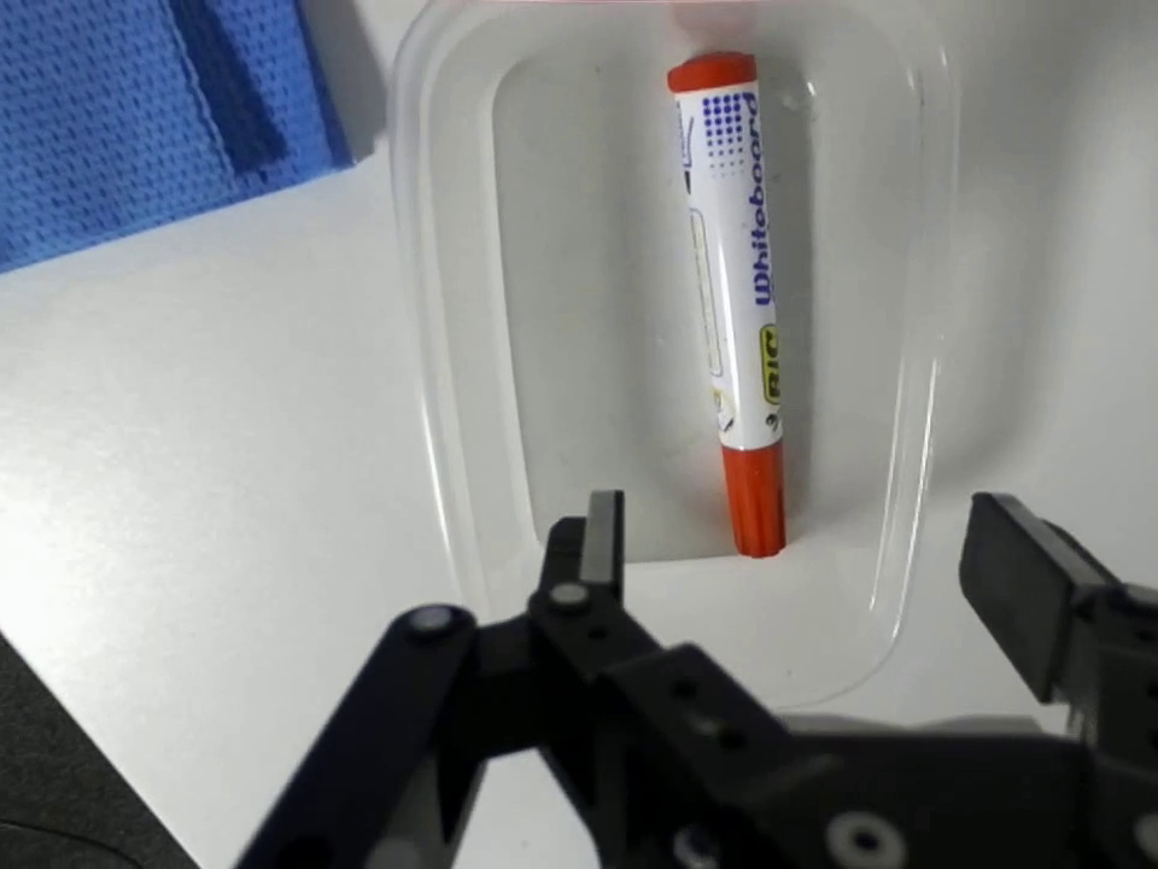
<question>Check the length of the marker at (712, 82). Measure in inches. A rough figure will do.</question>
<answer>5</answer>
